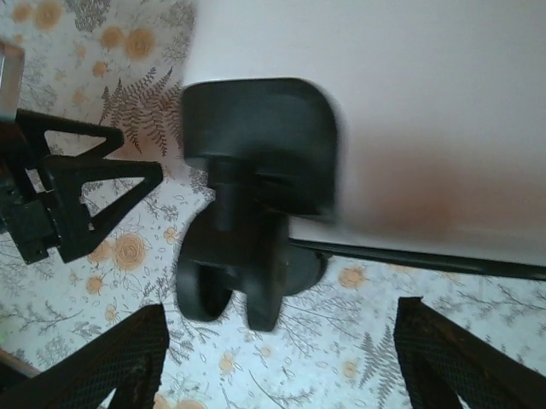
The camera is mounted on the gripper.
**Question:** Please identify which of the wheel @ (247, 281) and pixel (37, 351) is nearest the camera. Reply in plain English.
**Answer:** The nearer to the camera, of the wheel @ (247, 281) and pixel (37, 351), is the wheel @ (247, 281).

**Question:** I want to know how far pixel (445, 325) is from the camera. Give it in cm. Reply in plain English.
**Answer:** The range from the camera to pixel (445, 325) is 7.3 cm.

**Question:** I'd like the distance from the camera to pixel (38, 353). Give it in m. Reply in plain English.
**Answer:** Pixel (38, 353) has a depth from the camera of 0.367 m.

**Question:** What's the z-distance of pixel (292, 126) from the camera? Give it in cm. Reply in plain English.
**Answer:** The estimated depth of pixel (292, 126) from the camera is 11.5 cm.

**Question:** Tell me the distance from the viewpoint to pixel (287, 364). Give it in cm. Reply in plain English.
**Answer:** In this image, the depth of pixel (287, 364) is roughly 30.7 cm.

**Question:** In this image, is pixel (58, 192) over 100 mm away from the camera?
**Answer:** Yes.

